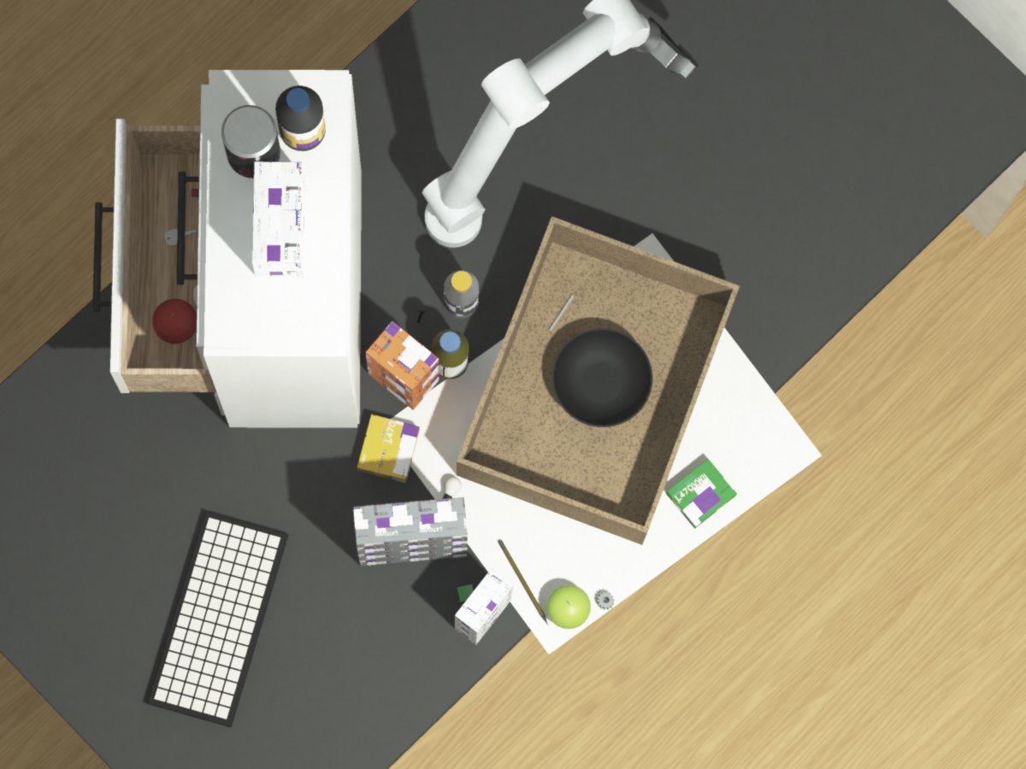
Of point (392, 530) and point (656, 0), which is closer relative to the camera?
point (392, 530)

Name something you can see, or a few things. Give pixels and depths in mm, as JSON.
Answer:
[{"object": "bottle", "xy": [461, 294], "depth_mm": 4652}]

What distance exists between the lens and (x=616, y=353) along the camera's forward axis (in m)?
4.74

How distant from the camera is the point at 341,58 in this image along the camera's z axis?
563.6 cm

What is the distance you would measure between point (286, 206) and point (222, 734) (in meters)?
0.89

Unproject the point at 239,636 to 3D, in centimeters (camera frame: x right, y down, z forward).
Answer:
(-40.7, 37.6, 463.9)

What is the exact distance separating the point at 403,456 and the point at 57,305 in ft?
3.58

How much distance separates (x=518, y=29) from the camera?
4858mm

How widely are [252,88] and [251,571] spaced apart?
2.552ft

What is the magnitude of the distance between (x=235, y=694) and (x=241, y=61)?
1451 mm

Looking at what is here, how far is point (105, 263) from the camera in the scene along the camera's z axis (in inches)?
218.49

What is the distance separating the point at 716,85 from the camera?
4.85 m

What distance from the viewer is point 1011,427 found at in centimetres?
552.3

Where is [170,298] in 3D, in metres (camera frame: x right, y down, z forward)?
(-0.502, -0.126, 4.574)

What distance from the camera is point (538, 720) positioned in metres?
5.40

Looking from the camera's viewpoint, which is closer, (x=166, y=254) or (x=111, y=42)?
(x=166, y=254)

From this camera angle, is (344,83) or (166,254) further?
(166,254)

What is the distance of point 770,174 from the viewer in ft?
15.81
